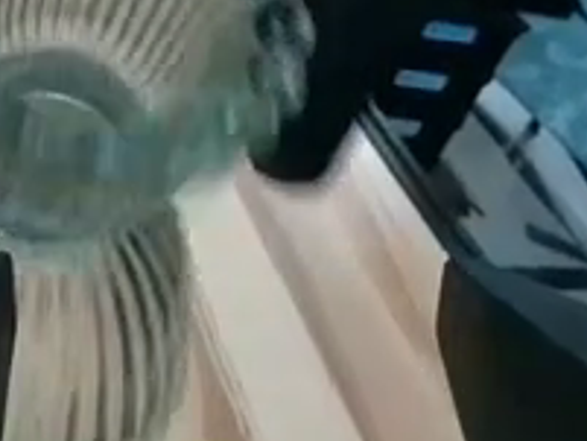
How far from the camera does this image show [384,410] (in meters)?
0.335

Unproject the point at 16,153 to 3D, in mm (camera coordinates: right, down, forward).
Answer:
(-29, -7, 96)

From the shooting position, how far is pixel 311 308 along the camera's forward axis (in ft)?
1.167

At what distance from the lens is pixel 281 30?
0.098 m

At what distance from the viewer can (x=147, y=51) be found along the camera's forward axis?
0.098 meters

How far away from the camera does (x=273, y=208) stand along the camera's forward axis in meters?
0.391

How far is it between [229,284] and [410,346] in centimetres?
7.2

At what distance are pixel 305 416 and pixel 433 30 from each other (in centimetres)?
39.1

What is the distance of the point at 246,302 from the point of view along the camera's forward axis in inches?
13.54

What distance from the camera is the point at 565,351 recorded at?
85mm

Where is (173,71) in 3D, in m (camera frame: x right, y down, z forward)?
(-0.013, -0.016, 0.098)

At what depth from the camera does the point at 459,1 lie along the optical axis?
0.641 metres

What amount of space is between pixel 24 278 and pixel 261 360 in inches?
8.38

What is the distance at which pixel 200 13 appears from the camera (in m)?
0.097

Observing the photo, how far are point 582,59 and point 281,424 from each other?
7.489 feet

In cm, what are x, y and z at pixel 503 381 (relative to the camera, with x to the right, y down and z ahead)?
(1.9, 1.5, 9.5)

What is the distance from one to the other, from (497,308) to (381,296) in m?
0.283
